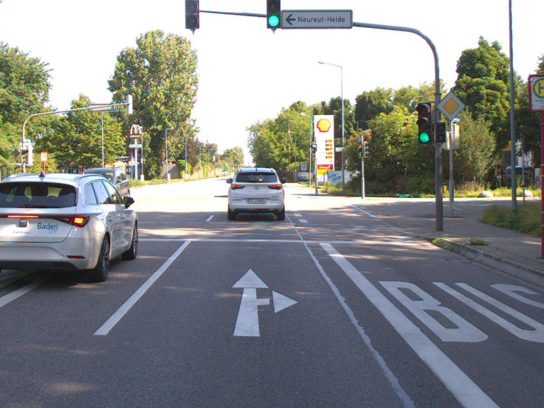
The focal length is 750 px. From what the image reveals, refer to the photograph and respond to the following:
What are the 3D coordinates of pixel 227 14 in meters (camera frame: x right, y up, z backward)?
(-1.23, 5.03, -20.70)

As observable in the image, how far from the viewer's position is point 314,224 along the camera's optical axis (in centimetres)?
2200

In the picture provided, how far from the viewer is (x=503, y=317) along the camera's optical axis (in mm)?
8318

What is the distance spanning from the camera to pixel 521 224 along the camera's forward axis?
70.5ft

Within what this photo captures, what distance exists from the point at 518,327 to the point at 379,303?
5.87ft

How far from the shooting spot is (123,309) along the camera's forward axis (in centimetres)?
833

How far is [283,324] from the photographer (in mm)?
7656

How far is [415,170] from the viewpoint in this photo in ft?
154

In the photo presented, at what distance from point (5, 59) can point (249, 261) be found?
6747 centimetres

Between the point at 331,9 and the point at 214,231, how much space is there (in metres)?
6.78

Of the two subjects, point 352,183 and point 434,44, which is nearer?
point 434,44

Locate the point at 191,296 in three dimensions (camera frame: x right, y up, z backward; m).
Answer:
(-1.00, -1.08, -9.33)

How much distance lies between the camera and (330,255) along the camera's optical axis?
46.1 feet

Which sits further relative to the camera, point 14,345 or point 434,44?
point 434,44

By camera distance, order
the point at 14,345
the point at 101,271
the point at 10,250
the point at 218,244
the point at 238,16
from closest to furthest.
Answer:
the point at 14,345 → the point at 10,250 → the point at 101,271 → the point at 218,244 → the point at 238,16

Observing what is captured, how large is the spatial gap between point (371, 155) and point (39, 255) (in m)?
40.3

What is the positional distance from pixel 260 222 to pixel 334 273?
36.8 feet

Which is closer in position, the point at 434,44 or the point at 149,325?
the point at 149,325

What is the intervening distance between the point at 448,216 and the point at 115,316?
20.1 metres

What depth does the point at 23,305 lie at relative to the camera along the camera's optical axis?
8489 millimetres

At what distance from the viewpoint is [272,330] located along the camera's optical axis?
7.31m

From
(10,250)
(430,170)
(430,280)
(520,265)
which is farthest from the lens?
(430,170)

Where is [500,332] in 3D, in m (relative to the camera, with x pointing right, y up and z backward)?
(2.28, -1.21, -7.52)
